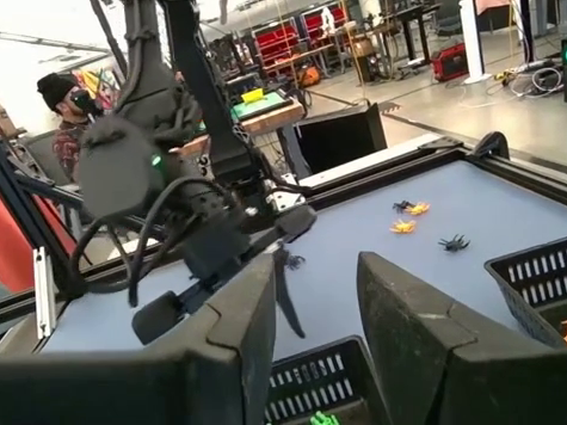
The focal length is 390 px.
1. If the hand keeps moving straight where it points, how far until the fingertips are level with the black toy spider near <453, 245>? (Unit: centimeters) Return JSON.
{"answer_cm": 30.9}
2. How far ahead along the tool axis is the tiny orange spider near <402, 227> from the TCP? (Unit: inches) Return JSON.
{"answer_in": 15.1}
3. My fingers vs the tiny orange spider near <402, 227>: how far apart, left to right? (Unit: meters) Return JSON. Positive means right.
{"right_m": 0.157}
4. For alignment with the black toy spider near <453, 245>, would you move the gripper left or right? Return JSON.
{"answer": "right"}
